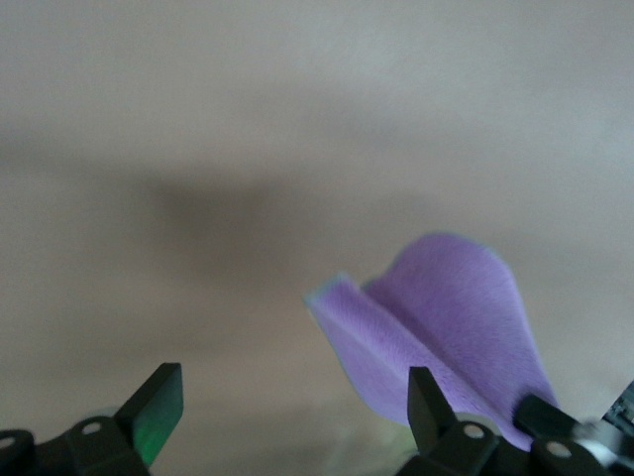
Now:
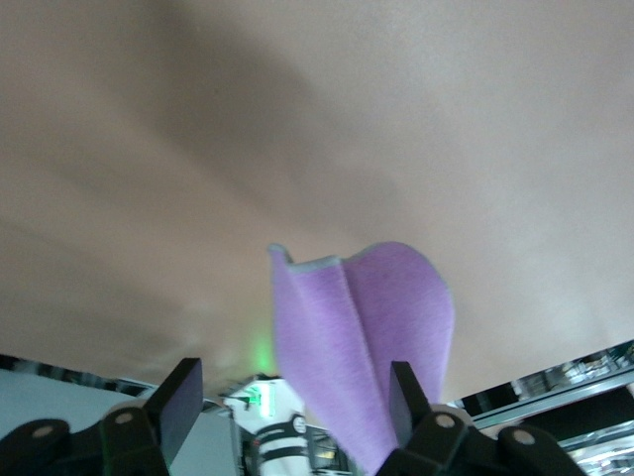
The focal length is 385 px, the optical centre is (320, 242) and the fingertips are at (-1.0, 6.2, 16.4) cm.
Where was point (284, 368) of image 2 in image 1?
[368, 394]
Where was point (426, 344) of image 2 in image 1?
[486, 303]
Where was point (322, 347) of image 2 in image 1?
[382, 356]
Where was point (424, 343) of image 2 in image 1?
[483, 303]
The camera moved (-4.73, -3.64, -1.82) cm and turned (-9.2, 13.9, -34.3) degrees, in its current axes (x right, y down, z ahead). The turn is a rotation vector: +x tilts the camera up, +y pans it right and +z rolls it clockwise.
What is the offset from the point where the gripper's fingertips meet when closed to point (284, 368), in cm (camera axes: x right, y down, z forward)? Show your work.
Same point in image 1: (368, 394)
Lens distortion: small
Without the rotation = (368, 394) rotated by (9.2, -13.9, 34.3) degrees = (205, 306)
Disparity in x = 205 - 284 = -79 px
Pixels from centre = 205 - 320 = -115 px
Depth = (focal length · move right - pixels from centre · move ahead) / disparity = (385 · (-4.73) - (-115) · (-1.82)) / (-79) = (-1821.05 - 209.3) / (-79) = -2030.35 / (-79) = 25.7 cm
Right of the camera = (x - centre x) · depth / focal length = (284 - 320) · 25.7 / 385 = -2.4 cm
Down from the camera = (y - centre y) · depth / focal length = (368 - 242) · 25.7 / 385 = 8.4 cm
From the fingertips = (right, down, depth) - fingertips = (-2.4, 8.4, 25.7) - (-1.0, 6.2, 16.4) = (-1.4, 2.2, 9.3) cm
If I closed now, would that point be between the fingertips? no
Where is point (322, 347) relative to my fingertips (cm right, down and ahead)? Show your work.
Same point in image 1: (382, 356)
Lens distortion: small
Without the rotation = (382, 356) rotated by (9.2, -13.9, 34.3) degrees = (237, 283)
Disparity in x = 237 - 322 = -85 px
Pixels from centre = 237 - 320 = -83 px
Depth = (focal length · move right - pixels from centre · move ahead) / disparity = (385 · (-4.73) - (-83) · (-1.82)) / (-85) = (-1821.05 - 151.06) / (-85) = -1972.11 / (-85) = 23.2 cm
Right of the camera = (x - centre x) · depth / focal length = (322 - 320) · 23.2 / 385 = 0.1 cm
Down from the camera = (y - centre y) · depth / focal length = (347 - 242) · 23.2 / 385 = 6.3 cm
From the fingertips = (right, down, depth) - fingertips = (0.1, 6.3, 23.2) - (-1.0, 6.2, 16.4) = (1.1, 0.1, 6.8) cm
If I closed now, would that point be between the fingertips? no
